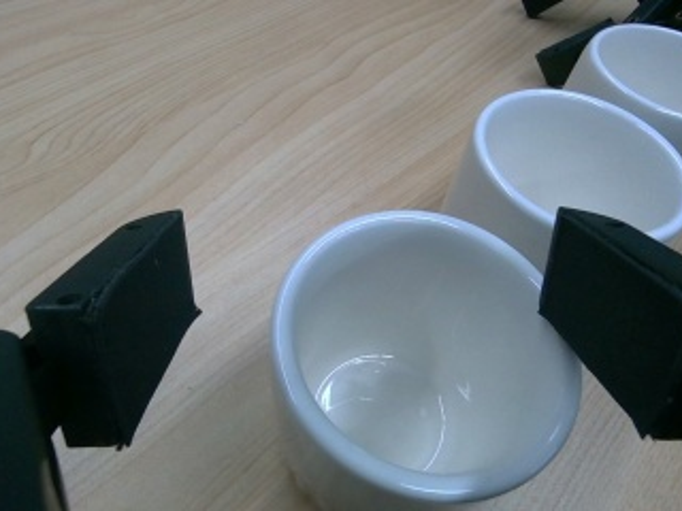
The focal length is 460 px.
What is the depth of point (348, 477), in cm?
8.2
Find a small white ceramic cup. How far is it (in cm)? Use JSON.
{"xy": [427, 371], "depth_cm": 15.4}
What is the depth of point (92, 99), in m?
0.231
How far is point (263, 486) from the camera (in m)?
0.138
